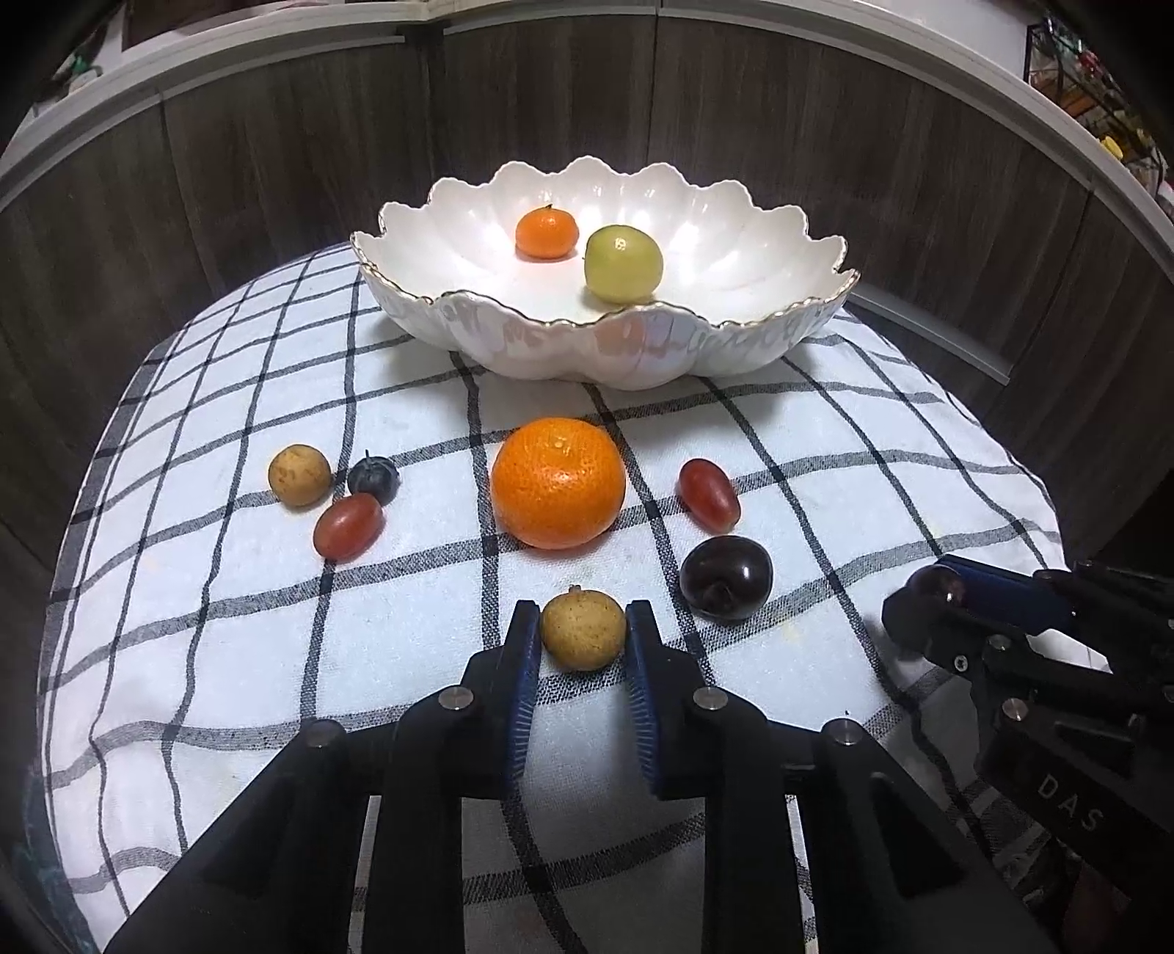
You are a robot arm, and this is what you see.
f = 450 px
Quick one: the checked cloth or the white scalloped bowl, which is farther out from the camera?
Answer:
The white scalloped bowl.
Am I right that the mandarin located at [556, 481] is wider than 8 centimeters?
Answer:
Nope.
